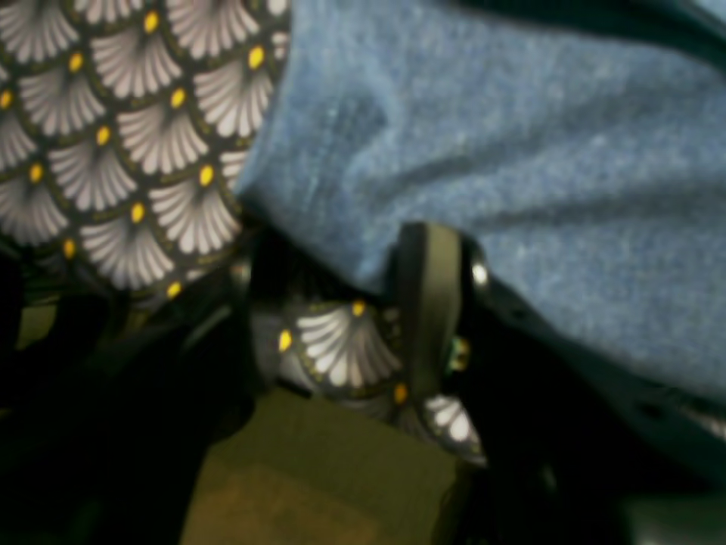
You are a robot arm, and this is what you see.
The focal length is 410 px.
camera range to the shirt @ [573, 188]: 0.108m
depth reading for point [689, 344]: 0.111m
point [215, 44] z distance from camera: 0.128m
